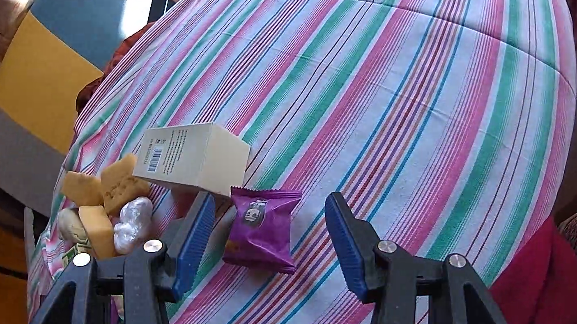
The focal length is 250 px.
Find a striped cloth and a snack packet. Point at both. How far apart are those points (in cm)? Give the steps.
Striped cloth: at (394, 62), depth ≈ 18.9 cm
Snack packet: at (259, 234), depth ≈ 15.2 cm
Difference across the image ≈ 16.7 cm
Depth difference = 18.9 - 15.2 = 3.7 cm
Distance = √(difference across the image² + depth difference²) = √(16.7² + 3.7²) = 17.1 cm
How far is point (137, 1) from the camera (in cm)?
74.8
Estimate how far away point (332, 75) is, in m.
0.214
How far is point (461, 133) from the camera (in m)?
0.138
